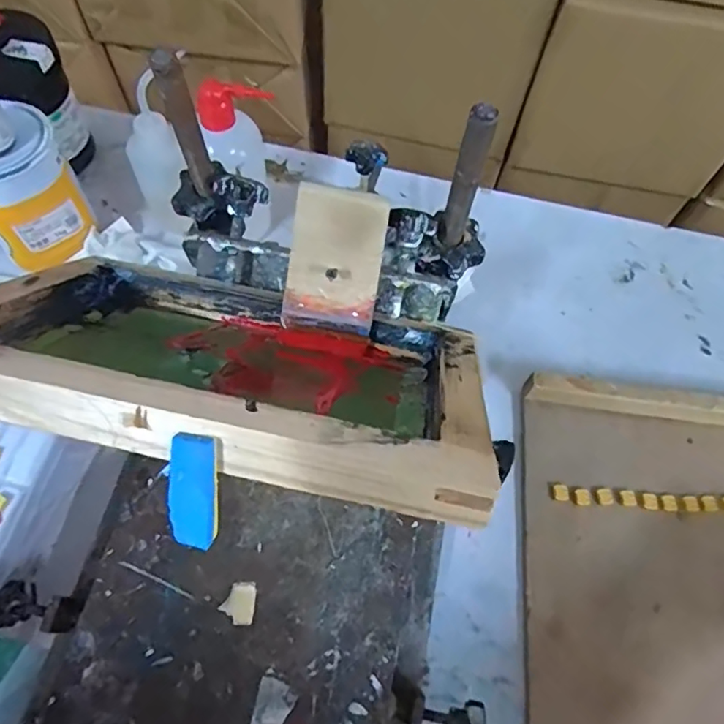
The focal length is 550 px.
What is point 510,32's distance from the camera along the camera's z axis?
0.891 metres

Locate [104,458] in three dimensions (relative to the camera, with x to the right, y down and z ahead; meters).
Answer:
(-0.242, 0.090, 0.521)

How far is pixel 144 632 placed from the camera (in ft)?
1.324

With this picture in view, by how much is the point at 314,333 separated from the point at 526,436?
0.269 meters

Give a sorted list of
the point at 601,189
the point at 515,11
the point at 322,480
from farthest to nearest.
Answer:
the point at 601,189
the point at 515,11
the point at 322,480

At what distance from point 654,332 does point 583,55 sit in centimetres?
52.9

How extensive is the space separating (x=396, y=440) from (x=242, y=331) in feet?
0.617

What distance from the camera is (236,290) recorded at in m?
0.415

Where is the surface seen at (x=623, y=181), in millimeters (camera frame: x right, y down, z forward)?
(506, -350, 1073)

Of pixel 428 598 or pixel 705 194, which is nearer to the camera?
pixel 428 598

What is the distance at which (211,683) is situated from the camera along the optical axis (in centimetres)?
39.3

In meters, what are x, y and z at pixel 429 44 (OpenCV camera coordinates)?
(0.117, -0.548, 0.956)

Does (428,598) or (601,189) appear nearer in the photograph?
(428,598)

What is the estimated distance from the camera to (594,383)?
0.545m

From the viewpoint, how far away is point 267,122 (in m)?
1.089

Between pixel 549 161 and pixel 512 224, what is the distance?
0.475 metres

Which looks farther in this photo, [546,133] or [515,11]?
[546,133]

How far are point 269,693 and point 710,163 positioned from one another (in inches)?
42.30

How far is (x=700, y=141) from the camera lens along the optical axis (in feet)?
3.131

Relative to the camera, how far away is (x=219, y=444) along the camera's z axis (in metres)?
0.239

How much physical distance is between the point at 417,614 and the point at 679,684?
21.9 centimetres

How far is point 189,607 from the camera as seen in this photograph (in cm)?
41.1

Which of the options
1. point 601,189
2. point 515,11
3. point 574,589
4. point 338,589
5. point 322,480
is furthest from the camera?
point 601,189
